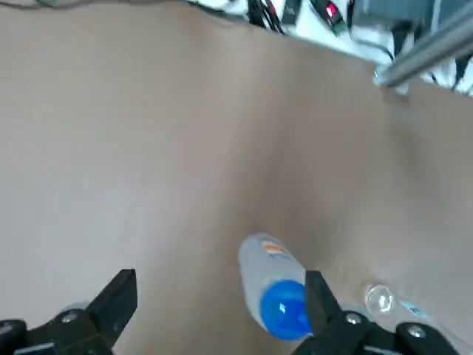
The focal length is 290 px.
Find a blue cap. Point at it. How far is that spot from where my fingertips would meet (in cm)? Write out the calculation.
Where the fingertips would meet: pixel (222, 274), depth: about 15.6 cm
Blue cap: pixel (284, 318), depth: about 31.6 cm
Ahead = object depth - fingertip depth = 31.6 - 15.6 = 16.0 cm
Right of the fingertips: about 6.0 cm
Down from the fingertips: about 10.1 cm
Straight-line distance = sqrt(ahead^2 + right^2 + down^2) = sqrt(16.0^2 + 6.0^2 + 10.1^2) = 19.8 cm
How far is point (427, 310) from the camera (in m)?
0.56
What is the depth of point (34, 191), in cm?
53.8
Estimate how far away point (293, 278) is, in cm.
34.0
